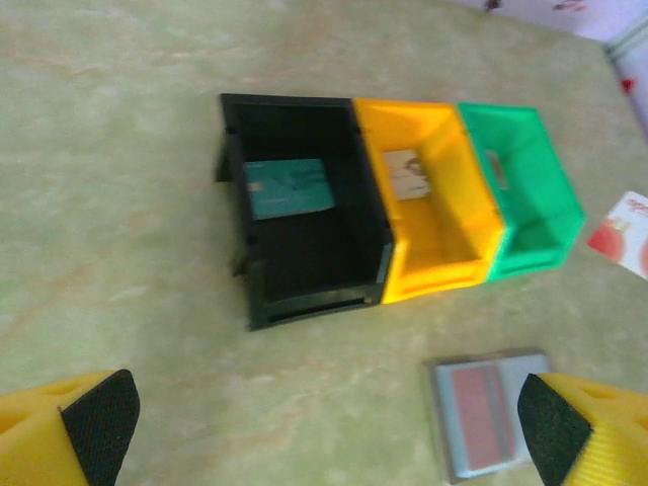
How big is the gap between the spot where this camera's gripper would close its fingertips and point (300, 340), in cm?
25.5

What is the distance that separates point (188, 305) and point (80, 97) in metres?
0.21

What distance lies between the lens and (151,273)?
319 millimetres

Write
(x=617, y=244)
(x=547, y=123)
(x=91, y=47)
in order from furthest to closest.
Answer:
(x=547, y=123) → (x=91, y=47) → (x=617, y=244)

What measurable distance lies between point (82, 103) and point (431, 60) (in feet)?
1.42

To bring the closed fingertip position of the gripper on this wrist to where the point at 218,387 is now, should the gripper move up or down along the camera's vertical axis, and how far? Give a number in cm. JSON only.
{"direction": "down", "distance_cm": 8.2}

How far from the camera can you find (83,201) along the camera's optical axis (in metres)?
0.32

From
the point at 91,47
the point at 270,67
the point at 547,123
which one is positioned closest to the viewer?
the point at 91,47

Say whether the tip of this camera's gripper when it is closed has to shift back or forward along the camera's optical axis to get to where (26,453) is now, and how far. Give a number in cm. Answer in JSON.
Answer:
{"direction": "back", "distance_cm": 3.5}

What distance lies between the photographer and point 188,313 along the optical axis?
319 millimetres

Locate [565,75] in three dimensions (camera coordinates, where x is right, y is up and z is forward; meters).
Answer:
(0.407, 0.282, 0.664)

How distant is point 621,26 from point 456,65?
42.7 centimetres

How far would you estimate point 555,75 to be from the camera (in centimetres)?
65.3

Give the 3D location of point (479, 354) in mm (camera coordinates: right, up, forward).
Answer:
(159, -115, 404)

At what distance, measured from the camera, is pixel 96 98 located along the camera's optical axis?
0.35 m

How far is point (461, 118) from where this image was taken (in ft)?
1.32

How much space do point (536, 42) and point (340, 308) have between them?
2.039 feet

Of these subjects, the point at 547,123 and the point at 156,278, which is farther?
the point at 547,123

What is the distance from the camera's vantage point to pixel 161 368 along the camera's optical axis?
0.978 ft

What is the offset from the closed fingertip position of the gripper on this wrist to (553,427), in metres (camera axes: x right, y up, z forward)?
(0.046, -0.008, -0.015)

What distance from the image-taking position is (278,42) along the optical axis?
1.500 ft

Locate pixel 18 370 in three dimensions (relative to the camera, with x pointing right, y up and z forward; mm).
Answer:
(-207, -86, 267)

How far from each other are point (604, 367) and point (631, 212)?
0.24 meters

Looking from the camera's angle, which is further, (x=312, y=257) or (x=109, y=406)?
(x=312, y=257)

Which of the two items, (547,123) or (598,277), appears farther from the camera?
(547,123)

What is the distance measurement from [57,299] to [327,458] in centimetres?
24.0

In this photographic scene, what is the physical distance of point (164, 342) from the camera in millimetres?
305
